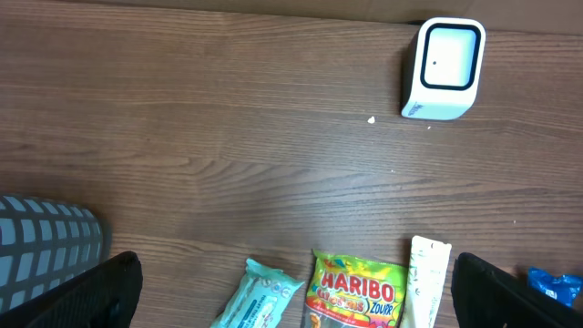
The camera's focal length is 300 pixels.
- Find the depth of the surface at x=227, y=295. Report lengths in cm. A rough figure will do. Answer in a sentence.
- The depth of the surface at x=227, y=295 is 43 cm.
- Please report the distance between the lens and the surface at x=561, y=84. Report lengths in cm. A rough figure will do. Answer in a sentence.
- In camera coordinates, the surface at x=561, y=84 has a depth of 47 cm.
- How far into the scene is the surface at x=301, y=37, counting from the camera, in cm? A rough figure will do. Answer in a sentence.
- In camera coordinates, the surface at x=301, y=37 has a depth of 49 cm.
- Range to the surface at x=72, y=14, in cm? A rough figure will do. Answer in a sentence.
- From the lens, the surface at x=72, y=14 is about 50 cm away.
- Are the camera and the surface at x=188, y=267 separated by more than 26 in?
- no
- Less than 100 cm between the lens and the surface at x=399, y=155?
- yes
